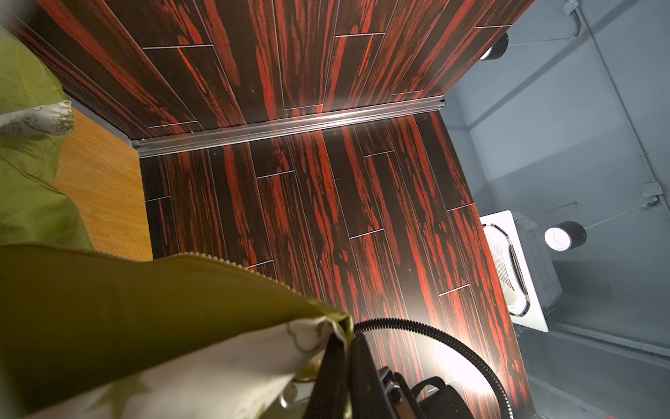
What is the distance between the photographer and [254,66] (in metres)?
0.485

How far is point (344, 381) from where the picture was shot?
72mm

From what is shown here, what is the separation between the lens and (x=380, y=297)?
27.23 inches

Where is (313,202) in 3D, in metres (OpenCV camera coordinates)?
(-0.097, -0.031, 0.700)

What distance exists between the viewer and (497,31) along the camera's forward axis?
0.577 metres

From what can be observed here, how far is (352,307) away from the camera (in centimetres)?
67.2

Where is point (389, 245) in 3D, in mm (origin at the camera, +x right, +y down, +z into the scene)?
(136, 92, 721)

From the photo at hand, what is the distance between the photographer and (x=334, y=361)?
0.079m

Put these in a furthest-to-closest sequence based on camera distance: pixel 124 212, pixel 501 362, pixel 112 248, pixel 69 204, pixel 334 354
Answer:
pixel 501 362 > pixel 124 212 > pixel 112 248 > pixel 69 204 > pixel 334 354

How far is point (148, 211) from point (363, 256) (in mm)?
586

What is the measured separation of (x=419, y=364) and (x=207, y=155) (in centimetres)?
82.5

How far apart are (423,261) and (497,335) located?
0.322 metres

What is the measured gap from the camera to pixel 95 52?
0.376 metres

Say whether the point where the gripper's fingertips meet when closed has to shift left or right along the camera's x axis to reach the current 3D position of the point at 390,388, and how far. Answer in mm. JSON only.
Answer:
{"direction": "right", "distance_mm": 45}

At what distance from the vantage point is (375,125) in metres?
0.787

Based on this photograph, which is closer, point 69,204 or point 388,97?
point 69,204

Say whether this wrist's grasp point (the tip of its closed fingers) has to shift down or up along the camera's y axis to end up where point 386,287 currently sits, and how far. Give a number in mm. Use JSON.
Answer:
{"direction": "down", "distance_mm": 155}

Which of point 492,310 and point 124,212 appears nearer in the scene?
point 124,212

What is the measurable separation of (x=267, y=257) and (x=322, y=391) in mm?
621

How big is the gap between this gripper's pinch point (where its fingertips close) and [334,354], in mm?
13

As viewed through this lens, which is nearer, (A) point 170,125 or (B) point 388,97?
(A) point 170,125

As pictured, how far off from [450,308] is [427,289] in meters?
0.091

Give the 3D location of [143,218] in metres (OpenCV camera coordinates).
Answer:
(-0.469, 0.009, 0.544)

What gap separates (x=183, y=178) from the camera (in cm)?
63.9

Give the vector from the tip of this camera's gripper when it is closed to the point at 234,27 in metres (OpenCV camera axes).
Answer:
(-0.188, -0.345, 0.301)

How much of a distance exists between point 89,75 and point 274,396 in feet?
1.975

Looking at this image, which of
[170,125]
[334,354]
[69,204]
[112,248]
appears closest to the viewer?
[334,354]
